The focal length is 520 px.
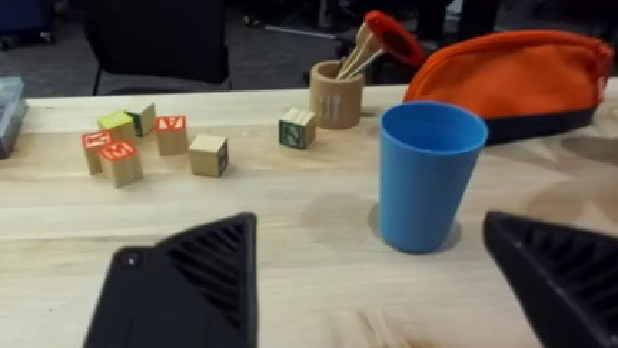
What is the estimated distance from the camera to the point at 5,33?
3.025m

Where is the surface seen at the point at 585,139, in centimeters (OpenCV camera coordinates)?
(29.2, -3.6, 58.8)

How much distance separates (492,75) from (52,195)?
45.4cm

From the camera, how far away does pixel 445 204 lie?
39.6 centimetres

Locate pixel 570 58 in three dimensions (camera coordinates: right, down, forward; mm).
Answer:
(271, -121, 578)

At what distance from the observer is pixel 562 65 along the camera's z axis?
0.578 m

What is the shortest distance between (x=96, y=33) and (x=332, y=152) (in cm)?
130.4

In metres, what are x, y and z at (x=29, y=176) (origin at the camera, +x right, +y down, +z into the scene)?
(-0.280, 0.003, 0.498)

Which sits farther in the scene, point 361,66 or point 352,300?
point 361,66

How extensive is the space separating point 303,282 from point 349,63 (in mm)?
280

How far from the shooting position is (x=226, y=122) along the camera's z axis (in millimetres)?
598

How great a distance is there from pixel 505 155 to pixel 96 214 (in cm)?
40.9

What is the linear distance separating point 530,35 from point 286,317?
15.31 inches

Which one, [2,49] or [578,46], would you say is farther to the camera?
[2,49]

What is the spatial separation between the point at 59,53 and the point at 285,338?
3099 mm

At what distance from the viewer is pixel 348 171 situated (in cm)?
52.4

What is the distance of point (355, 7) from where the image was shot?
2247 mm

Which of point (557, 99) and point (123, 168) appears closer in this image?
point (123, 168)

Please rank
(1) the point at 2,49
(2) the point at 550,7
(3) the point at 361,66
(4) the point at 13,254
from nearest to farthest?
(4) the point at 13,254 < (3) the point at 361,66 < (1) the point at 2,49 < (2) the point at 550,7

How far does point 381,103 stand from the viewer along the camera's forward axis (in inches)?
25.41

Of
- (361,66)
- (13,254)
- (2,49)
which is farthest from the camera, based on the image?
(2,49)

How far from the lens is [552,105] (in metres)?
0.577

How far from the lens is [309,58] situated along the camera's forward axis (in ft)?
9.711
